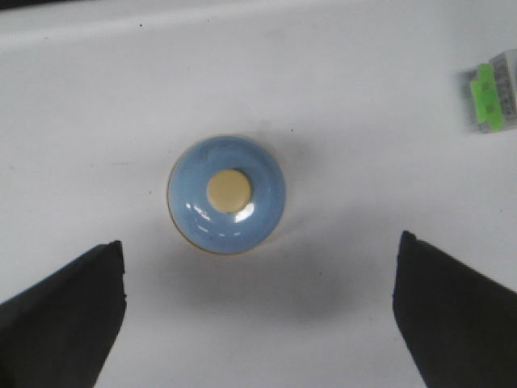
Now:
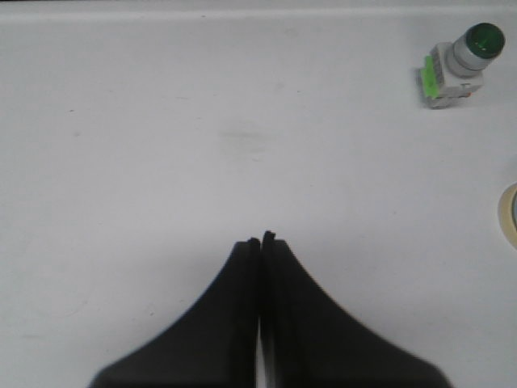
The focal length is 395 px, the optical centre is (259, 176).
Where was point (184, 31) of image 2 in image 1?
[119, 56]
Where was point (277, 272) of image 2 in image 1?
on the gripper
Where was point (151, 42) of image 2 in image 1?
[71, 79]
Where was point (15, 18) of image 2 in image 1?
out of view
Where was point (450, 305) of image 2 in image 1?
out of view
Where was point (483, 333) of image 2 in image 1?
out of view
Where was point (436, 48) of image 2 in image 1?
[503, 58]
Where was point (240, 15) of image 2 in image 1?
[199, 21]
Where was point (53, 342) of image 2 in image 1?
out of view
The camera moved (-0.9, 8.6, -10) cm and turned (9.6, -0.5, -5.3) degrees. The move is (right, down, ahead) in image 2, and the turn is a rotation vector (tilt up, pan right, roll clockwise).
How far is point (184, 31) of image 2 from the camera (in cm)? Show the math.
Same point in image 1: (119, 56)
Lens distortion: small
With the camera's turn undone = (119, 56) rotated by (-9.6, 0.5, 5.3) degrees = (136, 114)
Shift in y = 114 - 31 = 83 px
Pixels from centre = 114 - 176 = -62 px
Depth = (focal length * move down - pixels from centre * move ahead) / shift = (395 * 8.6 - (-62) * (-10)) / 83 = (3397 - 620) / 83 = 2777 / 83 = 33.5 cm
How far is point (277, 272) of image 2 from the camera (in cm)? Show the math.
Same point in image 1: it moves with the camera, so can't triangulate
Depth: about 9.9 cm
